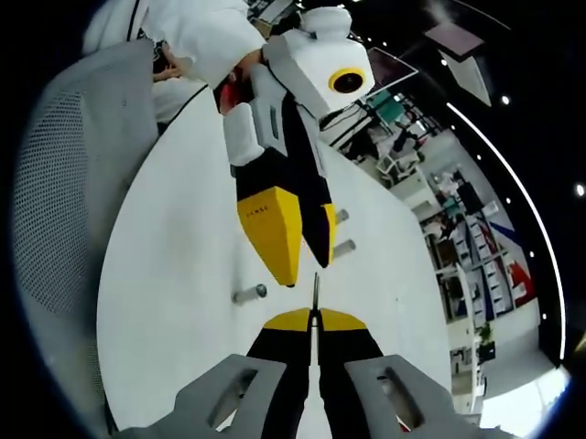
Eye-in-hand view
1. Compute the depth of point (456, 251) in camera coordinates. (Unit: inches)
Estimated at 155.3 in.
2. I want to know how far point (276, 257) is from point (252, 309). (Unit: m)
I get 0.155 m.
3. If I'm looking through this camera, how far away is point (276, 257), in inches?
3.8 in or so.
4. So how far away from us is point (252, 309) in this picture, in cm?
Roughly 21.3 cm.
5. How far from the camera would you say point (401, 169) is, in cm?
309.3 cm from the camera.
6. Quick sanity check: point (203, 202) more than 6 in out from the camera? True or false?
true
